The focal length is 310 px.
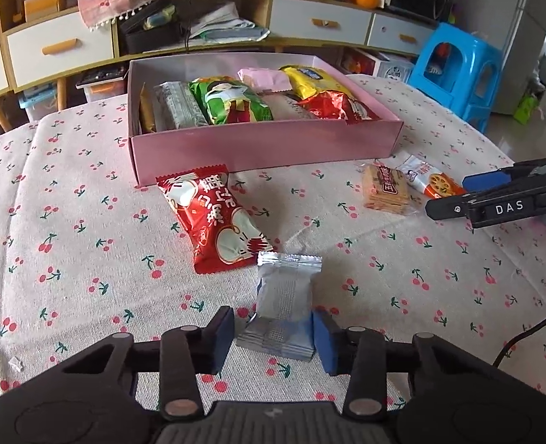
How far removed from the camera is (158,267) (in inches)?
6.96

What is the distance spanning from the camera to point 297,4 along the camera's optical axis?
945mm

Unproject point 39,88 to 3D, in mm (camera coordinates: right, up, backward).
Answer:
(-808, 483, -784)

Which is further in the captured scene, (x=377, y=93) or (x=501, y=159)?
(x=377, y=93)

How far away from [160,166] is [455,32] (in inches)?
55.56

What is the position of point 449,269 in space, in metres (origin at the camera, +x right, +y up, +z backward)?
(0.136, -0.035, -0.210)

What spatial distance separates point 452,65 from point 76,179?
1.729 metres

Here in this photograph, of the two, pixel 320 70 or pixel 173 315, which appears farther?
pixel 320 70

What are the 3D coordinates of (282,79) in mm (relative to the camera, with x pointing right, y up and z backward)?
(10, 153, -310)

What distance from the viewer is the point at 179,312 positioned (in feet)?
0.527

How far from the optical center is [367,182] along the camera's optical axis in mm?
248

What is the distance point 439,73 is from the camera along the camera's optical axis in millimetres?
1370

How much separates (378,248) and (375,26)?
51.87 inches

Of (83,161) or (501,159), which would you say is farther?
(501,159)

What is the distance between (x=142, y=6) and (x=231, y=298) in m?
1.004

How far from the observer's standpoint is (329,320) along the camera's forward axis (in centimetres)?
12.2

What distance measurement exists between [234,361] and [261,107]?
0.193 m

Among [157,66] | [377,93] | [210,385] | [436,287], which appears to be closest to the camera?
[210,385]

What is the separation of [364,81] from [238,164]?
1.125 ft

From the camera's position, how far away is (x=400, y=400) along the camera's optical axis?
0.137 metres

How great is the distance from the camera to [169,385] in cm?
6.5

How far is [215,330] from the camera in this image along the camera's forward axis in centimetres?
10.9

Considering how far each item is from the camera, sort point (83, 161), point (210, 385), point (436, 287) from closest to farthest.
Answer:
point (210, 385) → point (436, 287) → point (83, 161)
